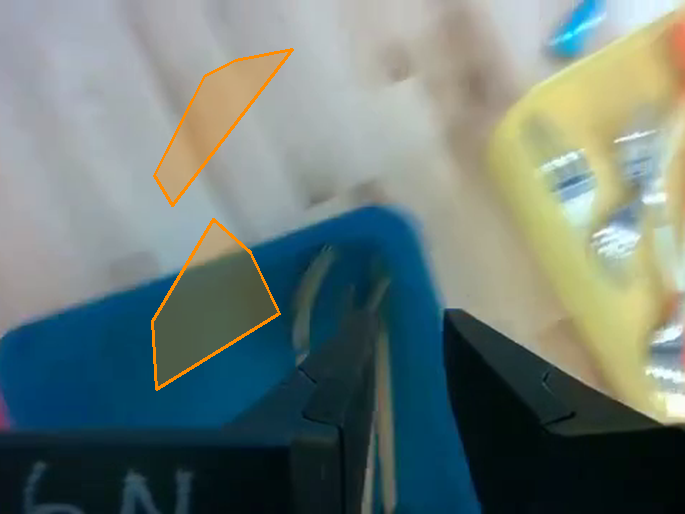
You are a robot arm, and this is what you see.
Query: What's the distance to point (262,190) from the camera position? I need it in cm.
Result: 26.4 cm
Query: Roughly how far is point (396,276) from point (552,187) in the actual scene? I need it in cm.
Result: 10.4 cm
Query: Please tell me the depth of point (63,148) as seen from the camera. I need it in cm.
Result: 25.8 cm
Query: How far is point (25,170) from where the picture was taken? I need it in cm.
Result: 25.7 cm
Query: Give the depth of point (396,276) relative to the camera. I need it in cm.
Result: 26.3 cm
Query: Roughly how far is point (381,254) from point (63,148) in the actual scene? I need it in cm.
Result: 18.1 cm
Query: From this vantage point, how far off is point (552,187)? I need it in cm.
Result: 25.9 cm
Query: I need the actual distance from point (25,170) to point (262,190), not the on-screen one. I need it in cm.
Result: 12.4 cm
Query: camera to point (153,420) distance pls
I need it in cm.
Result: 26.3 cm
